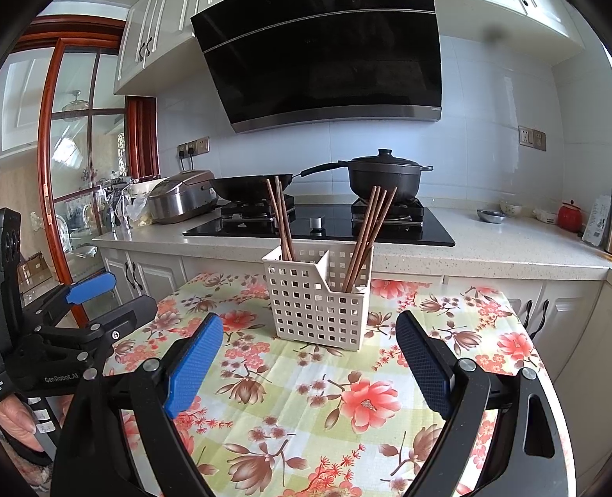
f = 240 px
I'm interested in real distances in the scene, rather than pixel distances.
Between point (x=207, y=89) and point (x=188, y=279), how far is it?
107.2 centimetres
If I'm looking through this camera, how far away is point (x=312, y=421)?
23.4 centimetres
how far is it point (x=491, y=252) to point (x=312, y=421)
49.3 centimetres
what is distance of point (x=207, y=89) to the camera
106.9 centimetres
